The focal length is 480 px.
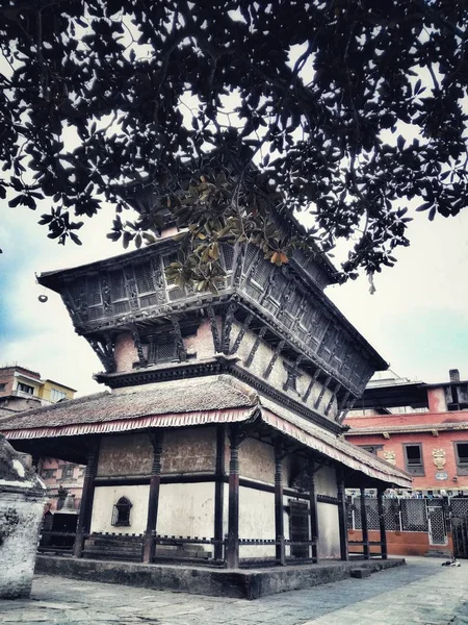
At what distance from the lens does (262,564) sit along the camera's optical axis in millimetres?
11156

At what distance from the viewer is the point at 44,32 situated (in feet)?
18.3

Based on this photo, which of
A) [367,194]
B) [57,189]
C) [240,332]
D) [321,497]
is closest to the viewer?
[57,189]

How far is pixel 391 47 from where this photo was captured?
5.23 meters

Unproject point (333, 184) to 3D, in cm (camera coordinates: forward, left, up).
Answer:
(680, -141, 181)

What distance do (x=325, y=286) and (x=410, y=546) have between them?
16.7 metres

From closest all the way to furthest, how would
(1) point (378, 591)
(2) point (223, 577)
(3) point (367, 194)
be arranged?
(3) point (367, 194)
(2) point (223, 577)
(1) point (378, 591)

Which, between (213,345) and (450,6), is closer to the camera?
(450,6)

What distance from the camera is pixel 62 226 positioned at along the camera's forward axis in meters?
6.17

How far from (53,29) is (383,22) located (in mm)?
3629

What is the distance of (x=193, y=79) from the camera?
573 cm

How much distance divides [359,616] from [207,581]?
3026mm

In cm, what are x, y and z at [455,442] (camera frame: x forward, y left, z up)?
(2784, -1287, -754)

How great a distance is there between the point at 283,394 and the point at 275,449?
2908 mm

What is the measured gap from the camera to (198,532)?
10.7 metres

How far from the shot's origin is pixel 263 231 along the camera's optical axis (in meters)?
6.04

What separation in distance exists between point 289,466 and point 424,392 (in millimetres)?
20299

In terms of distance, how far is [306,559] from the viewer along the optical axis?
41.0ft

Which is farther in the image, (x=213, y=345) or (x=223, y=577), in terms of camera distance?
(x=213, y=345)

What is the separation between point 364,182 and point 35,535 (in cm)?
654

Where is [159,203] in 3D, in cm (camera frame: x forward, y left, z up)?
(643, 100, 146)

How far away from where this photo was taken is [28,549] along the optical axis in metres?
6.02

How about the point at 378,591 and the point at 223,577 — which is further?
the point at 378,591
